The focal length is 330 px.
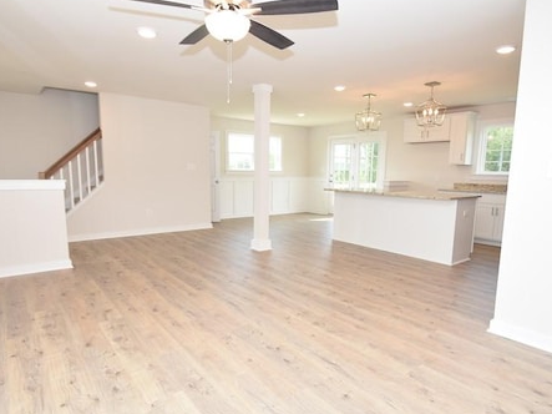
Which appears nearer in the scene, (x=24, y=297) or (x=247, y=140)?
(x=24, y=297)

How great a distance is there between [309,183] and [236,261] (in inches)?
220

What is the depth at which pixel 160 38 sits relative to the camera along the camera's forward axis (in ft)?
10.3

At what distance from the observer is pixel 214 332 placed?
254 cm

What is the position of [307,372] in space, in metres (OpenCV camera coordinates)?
(0.19, 1.01, 2.04)

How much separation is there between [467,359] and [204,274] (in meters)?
2.72

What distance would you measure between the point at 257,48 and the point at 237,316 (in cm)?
254

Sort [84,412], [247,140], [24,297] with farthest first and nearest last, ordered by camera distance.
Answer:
1. [247,140]
2. [24,297]
3. [84,412]

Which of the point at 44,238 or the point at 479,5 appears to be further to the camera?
the point at 44,238

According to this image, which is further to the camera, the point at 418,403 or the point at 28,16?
the point at 28,16

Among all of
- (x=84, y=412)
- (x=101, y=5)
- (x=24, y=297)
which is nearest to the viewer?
(x=84, y=412)

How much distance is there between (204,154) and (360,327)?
5.00 m

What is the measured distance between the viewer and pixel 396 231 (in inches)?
195

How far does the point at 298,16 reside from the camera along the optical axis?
2630 millimetres

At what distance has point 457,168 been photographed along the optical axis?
6.31 metres

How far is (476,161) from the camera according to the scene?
6119 millimetres

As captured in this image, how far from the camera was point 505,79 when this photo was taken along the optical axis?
4.21 meters

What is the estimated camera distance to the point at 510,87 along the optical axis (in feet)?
15.3

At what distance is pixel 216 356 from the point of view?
2.23 metres

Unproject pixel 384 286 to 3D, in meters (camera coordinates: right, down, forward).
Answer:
(1.17, 0.85, 3.56)

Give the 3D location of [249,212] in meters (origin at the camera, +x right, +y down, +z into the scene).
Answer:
(-0.67, 0.15, 8.69)

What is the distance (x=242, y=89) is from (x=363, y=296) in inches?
136

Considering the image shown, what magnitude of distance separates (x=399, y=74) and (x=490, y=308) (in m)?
2.83
